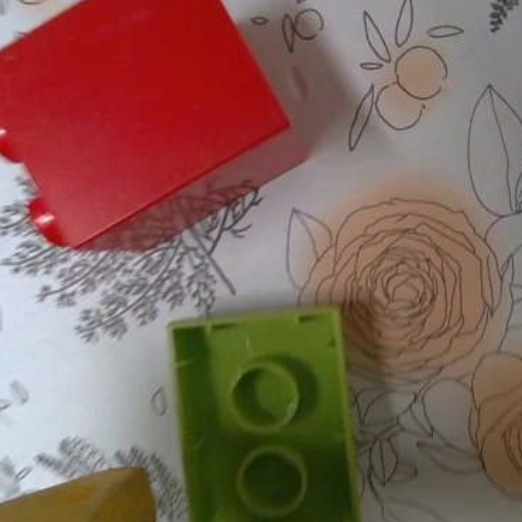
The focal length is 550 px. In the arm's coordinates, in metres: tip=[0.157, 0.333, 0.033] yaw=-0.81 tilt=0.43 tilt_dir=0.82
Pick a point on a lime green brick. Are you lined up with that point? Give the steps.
Lime green brick: at (264, 414)
Spot straight below the gripper: (341, 461)
Offset right in the image ≈ -0.014 m
Offset up in the image ≈ 0.010 m
Image right, in the arm's axes = (cos(yaw), sin(yaw)) = (cos(-0.81), sin(-0.81)) = (0.689, -0.724)
Image up, in the arm's axes = (-sin(yaw), cos(yaw)) = (0.724, 0.689)
Move = offset right · image right + offset up · image up = -0.014 · (0.689, -0.724) + 0.010 · (0.724, 0.689) = (-0.002, 0.017) m
New position = tip + move = (0.157, 0.333) + (-0.002, 0.017) = (0.155, 0.350) m
Length of the move = √((-0.002)² + 0.017²) = 0.017 m
Lined up (within 0.02 m)? 0.017 < 0.02, so yes
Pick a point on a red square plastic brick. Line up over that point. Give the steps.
Red square plastic brick: at (136, 107)
Spot straight below the gripper: (341, 461)
Offset right in the image ≈ -0.028 m
Offset up in the image ≈ 0.062 m
Image right, in the arm's axes = (cos(yaw), sin(yaw)) = (cos(-0.81), sin(-0.81)) = (0.689, -0.724)
Image up, in the arm's axes = (-sin(yaw), cos(yaw)) = (0.724, 0.689)
Move = offset right · image right + offset up · image up = -0.028 · (0.689, -0.724) + 0.062 · (0.724, 0.689) = (0.026, 0.063) m
New position = tip + move = (0.157, 0.333) + (0.026, 0.063) = (0.183, 0.396) m
Length of the move = √(0.026² + 0.063²) = 0.068 m
Lined up to begin with (within 0.02 m)? 0.068 ≥ 0.02, so no
